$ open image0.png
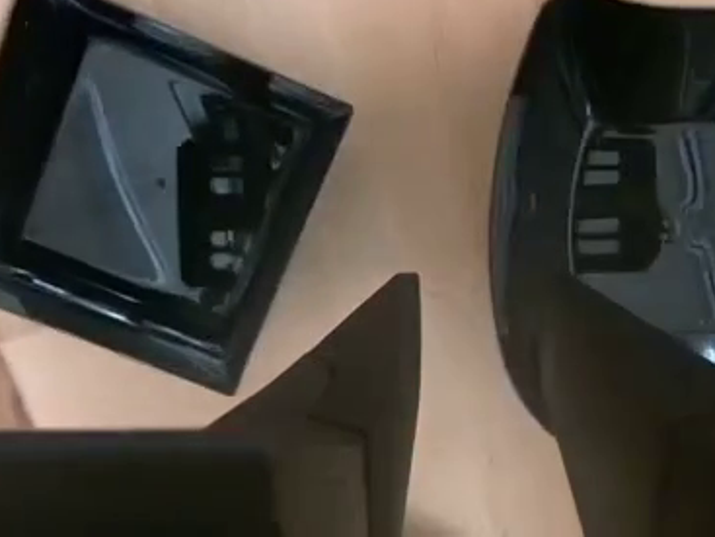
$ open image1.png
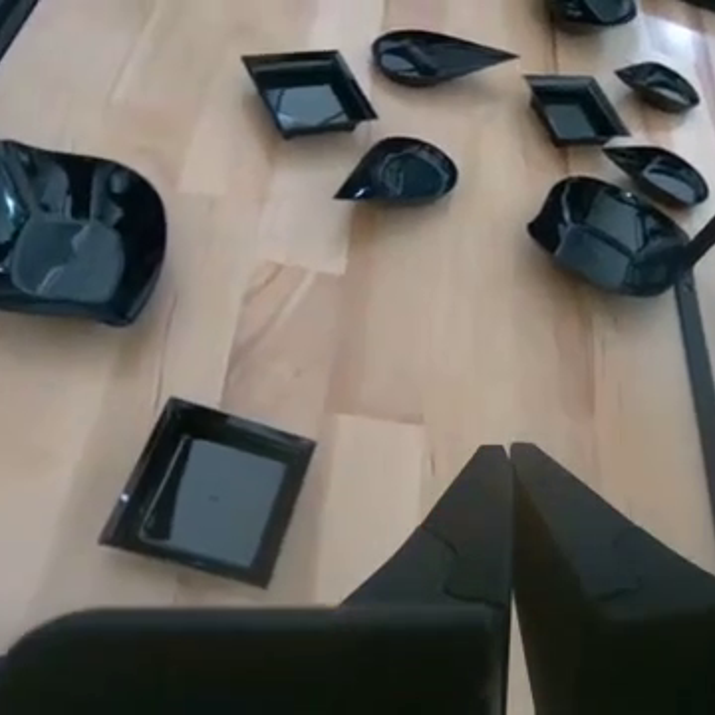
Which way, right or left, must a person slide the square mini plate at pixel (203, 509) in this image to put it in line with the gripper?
Right.
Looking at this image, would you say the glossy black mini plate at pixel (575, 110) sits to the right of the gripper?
Yes.
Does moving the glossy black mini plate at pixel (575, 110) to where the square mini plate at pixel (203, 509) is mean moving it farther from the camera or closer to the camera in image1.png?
Closer.
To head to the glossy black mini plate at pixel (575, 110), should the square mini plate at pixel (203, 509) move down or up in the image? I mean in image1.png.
Up.
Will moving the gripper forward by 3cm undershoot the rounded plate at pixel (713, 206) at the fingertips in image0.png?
No.
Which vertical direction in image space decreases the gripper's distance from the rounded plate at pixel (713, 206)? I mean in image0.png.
Up.
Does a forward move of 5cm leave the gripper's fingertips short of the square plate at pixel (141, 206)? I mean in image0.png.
No.
